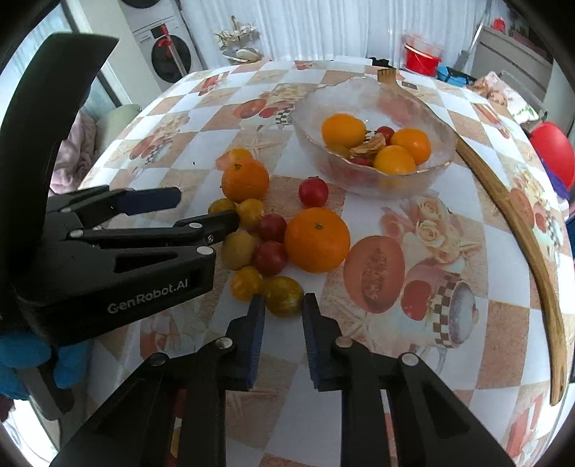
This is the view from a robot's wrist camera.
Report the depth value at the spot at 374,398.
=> 4.9 centimetres.
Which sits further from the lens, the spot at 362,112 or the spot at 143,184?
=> The spot at 143,184.
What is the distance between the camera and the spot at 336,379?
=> 6.5 centimetres.
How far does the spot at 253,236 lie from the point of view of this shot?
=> 14.6 centimetres.
